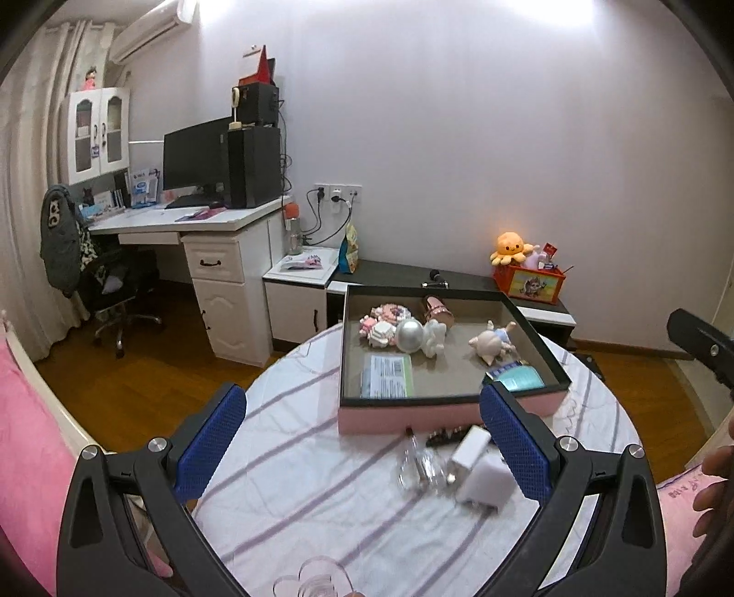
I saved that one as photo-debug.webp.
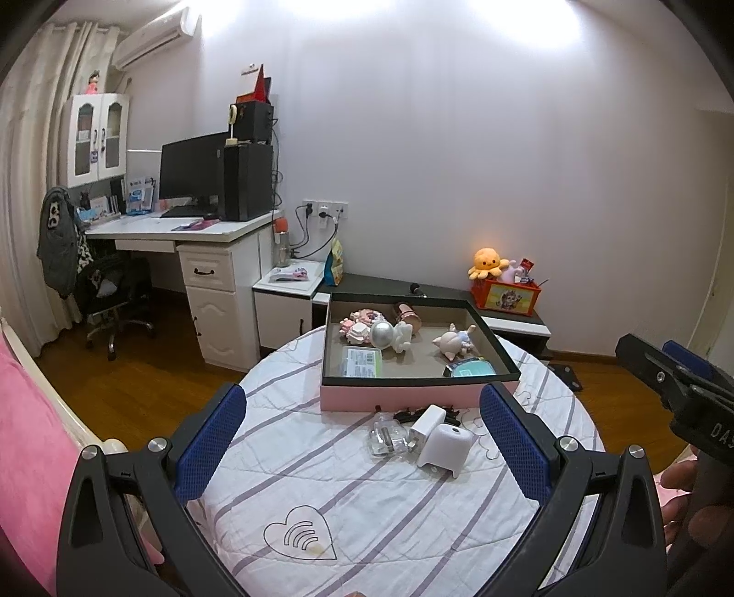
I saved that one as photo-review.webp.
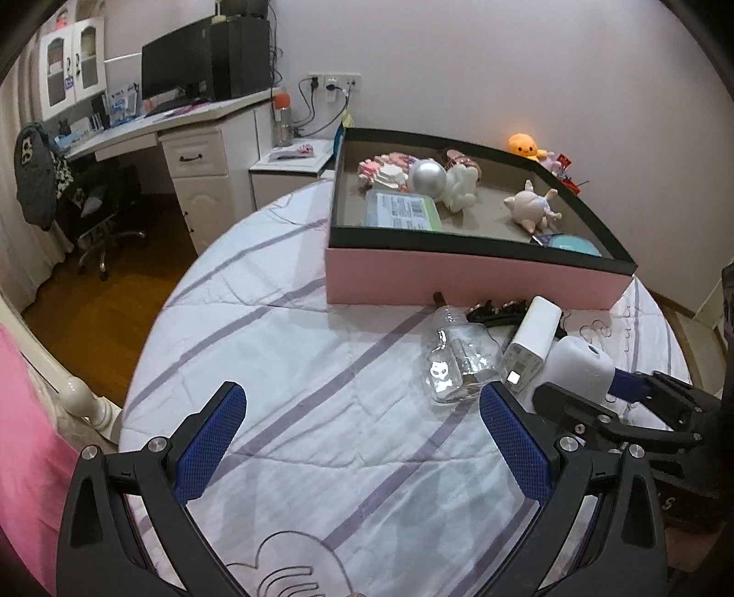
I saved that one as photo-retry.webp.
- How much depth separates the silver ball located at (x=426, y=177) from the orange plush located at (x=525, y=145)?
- about 64.5 cm
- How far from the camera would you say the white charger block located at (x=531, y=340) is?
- about 13.7 cm
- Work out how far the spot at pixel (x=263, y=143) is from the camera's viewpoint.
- about 103.6 cm
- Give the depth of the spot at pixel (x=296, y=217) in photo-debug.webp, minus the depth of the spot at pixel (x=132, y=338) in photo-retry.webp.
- 41.8 cm
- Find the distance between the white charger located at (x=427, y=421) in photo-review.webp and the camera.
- about 30.4 cm
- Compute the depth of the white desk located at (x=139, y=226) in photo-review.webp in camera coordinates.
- about 118.4 cm
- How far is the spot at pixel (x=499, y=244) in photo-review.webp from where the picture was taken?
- about 138.8 cm
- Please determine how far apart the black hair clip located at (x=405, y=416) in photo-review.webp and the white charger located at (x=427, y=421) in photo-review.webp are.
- about 4.5 cm
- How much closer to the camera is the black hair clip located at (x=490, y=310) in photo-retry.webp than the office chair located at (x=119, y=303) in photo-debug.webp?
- 101.8 cm
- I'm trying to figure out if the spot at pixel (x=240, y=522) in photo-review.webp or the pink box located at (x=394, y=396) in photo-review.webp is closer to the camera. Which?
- the spot at pixel (x=240, y=522) in photo-review.webp
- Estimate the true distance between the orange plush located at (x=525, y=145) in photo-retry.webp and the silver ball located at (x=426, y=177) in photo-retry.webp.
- about 104.2 cm
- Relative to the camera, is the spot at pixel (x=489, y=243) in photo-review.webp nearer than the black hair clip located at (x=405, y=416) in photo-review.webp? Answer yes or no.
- no
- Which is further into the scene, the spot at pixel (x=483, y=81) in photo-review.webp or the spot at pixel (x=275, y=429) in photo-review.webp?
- the spot at pixel (x=483, y=81) in photo-review.webp
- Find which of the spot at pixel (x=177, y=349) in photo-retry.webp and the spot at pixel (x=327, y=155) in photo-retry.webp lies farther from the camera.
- the spot at pixel (x=327, y=155) in photo-retry.webp
